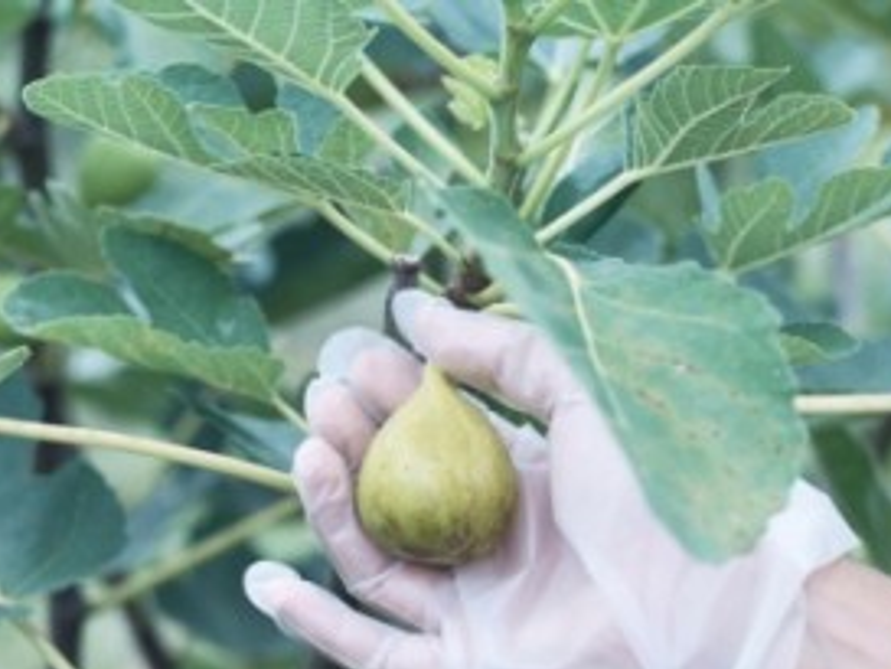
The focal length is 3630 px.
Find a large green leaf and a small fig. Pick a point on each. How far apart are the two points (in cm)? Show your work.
Large green leaf: pixel (210, 132), depth ~ 103.8 cm
Small fig: pixel (435, 478), depth ~ 103.6 cm
Difference across the image ~ 11.8 cm
Depth difference = 103.8 - 103.6 = 0.2 cm
Total distance = sqrt(difference across the image**2 + depth difference**2) = sqrt(11.8**2 + 0.2**2) = 11.8 cm
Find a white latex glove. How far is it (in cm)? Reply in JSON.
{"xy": [553, 569], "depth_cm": 110.8}
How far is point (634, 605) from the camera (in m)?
1.069
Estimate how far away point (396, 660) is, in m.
1.091
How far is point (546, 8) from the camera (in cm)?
99.0
